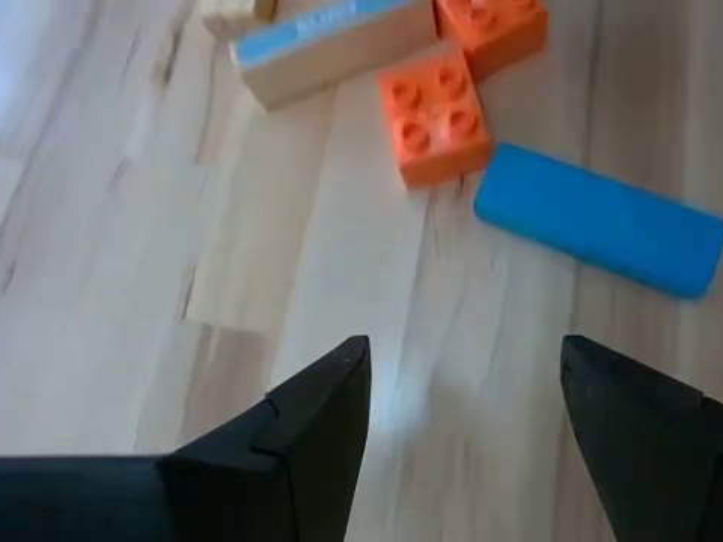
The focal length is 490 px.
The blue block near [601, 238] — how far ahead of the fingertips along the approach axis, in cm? 4.9
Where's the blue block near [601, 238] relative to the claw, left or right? right
